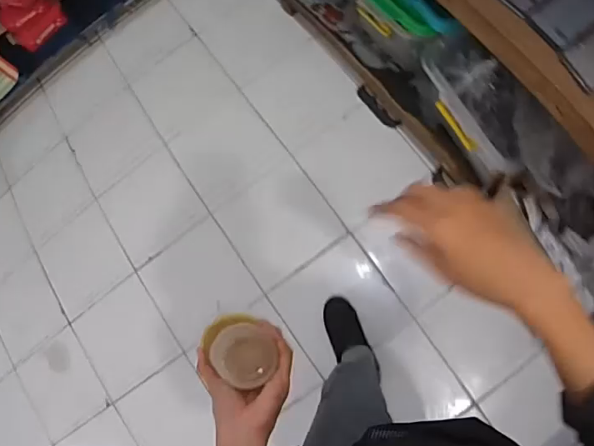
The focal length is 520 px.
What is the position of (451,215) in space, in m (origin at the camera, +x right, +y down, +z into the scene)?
(0.111, -0.006, 0.360)

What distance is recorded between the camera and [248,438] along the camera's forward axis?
44.0cm

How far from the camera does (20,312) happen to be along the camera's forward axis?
1.657 meters

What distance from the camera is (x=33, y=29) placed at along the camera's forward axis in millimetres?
1648

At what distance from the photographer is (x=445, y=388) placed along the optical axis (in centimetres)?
134.6

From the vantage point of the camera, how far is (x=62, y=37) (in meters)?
1.821

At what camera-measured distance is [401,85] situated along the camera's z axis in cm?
144.0

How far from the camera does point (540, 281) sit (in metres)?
0.348

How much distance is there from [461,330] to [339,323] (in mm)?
354

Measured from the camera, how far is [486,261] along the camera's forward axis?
0.353 m

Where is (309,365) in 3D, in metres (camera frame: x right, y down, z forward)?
(0.035, 0.402, 1.409)

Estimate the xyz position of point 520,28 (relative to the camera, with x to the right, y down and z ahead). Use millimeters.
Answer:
(336, -296, 686)

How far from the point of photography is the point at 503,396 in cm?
134.9
